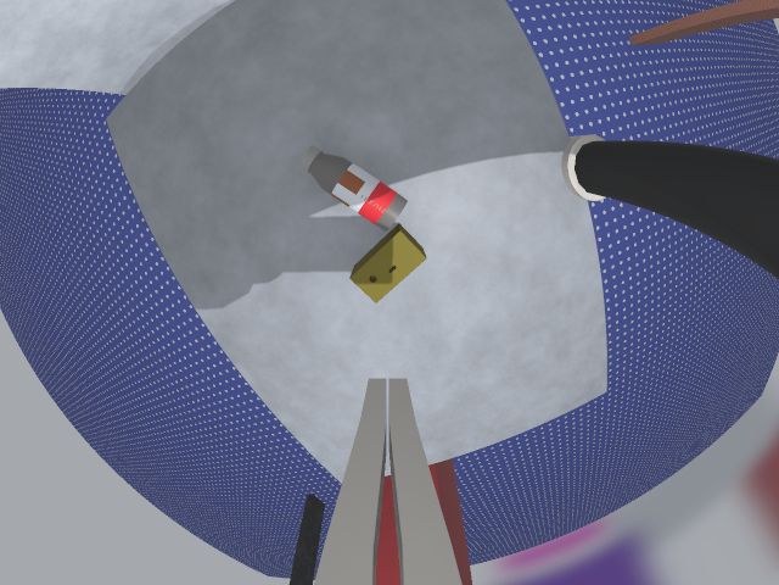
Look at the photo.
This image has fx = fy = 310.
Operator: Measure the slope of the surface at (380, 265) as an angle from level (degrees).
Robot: 0°
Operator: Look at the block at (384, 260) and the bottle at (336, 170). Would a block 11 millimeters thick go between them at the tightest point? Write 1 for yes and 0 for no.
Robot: 0
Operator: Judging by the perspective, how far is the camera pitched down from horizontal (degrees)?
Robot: 67°
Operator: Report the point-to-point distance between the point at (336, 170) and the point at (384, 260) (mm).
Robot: 112 millimeters
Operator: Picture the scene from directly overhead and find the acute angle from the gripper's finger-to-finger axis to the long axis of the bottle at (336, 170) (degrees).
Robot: 35°
